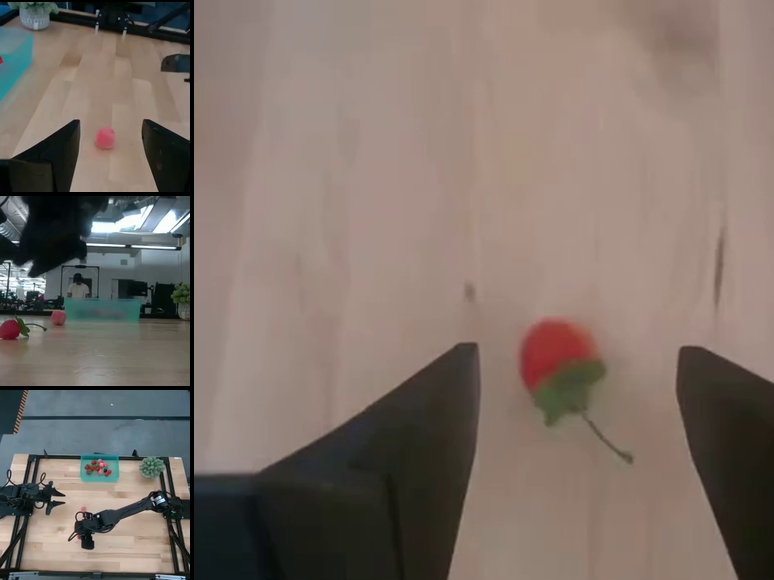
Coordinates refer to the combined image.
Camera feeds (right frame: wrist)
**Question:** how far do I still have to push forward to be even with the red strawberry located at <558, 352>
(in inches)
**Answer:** 2.3 in ahead.

